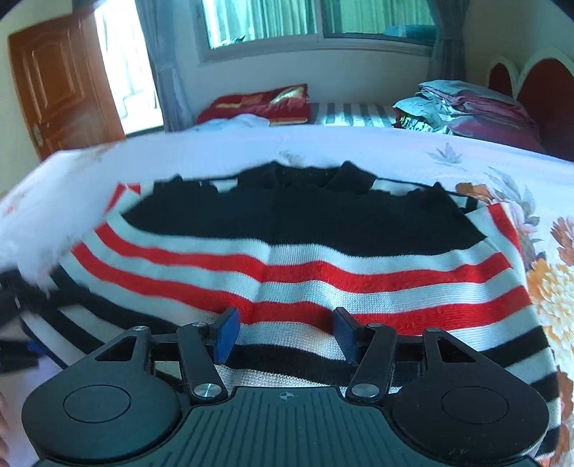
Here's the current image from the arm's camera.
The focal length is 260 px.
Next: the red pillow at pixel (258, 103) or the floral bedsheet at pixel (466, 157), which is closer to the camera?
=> The floral bedsheet
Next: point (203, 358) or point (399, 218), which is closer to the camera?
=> Point (203, 358)
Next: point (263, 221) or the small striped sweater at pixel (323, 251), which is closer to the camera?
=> The small striped sweater at pixel (323, 251)
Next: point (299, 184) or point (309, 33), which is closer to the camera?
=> Point (299, 184)
